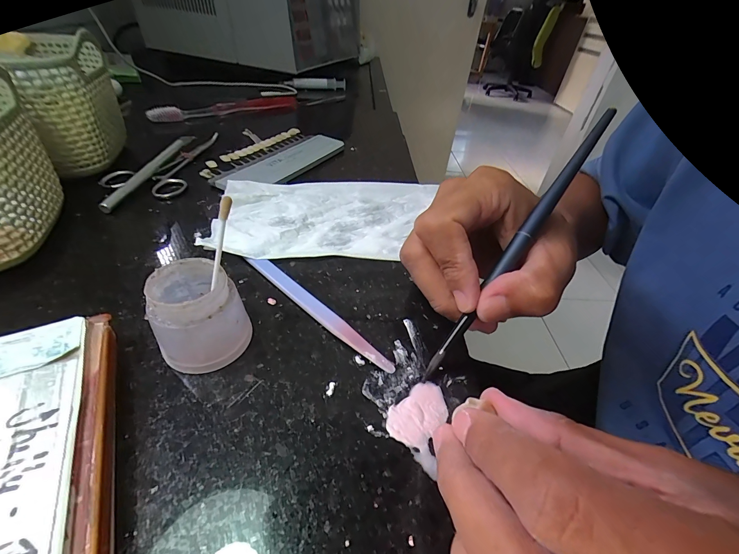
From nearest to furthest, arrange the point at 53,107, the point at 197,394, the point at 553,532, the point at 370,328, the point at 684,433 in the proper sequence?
the point at 553,532
the point at 197,394
the point at 370,328
the point at 684,433
the point at 53,107

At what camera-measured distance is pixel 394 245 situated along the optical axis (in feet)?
0.744

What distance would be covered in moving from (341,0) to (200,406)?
0.869 metres

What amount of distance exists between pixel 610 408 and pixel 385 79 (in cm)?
94.3

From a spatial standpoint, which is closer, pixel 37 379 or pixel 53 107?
pixel 37 379

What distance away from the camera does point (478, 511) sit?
83 millimetres

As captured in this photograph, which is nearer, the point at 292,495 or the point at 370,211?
the point at 292,495

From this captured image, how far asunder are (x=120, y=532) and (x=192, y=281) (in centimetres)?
9.3

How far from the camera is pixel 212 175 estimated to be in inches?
10.91

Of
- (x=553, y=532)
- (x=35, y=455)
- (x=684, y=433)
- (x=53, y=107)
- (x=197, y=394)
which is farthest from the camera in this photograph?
(x=53, y=107)

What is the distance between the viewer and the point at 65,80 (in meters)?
0.225

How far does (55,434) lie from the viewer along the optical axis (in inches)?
4.08

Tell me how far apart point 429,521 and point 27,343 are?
0.166 m

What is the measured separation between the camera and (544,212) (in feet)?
0.523

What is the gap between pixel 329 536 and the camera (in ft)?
0.348

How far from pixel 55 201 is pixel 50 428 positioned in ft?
0.584

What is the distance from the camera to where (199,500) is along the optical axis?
0.110 metres

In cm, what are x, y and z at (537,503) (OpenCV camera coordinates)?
(3.5, 4.7, 6.7)

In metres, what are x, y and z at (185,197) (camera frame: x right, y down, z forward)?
(-0.148, -0.064, 0.257)

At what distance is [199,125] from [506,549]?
1.605ft

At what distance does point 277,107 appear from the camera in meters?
0.460

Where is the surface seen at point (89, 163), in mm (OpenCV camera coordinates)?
(-226, -92, 258)

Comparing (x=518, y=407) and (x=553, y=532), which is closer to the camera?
(x=553, y=532)
